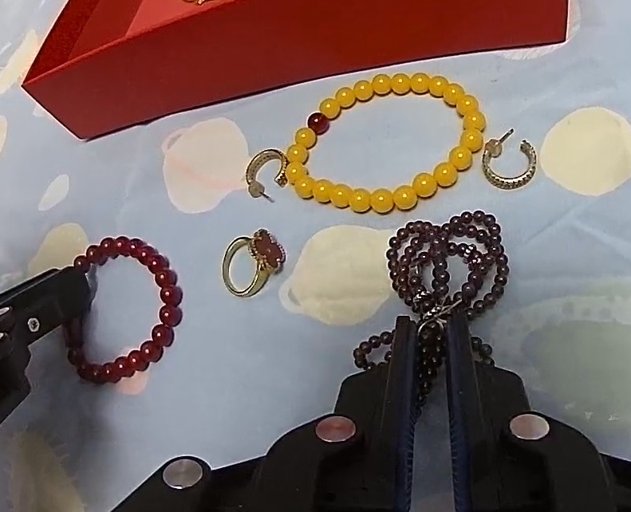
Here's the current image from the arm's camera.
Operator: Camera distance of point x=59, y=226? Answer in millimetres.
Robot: 227 millimetres.
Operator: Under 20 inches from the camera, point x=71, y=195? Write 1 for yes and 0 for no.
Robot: 1
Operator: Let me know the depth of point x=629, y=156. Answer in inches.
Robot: 5.1 inches.
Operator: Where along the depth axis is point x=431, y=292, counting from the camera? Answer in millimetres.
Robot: 138 millimetres.
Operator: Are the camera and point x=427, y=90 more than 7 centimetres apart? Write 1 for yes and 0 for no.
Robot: 1
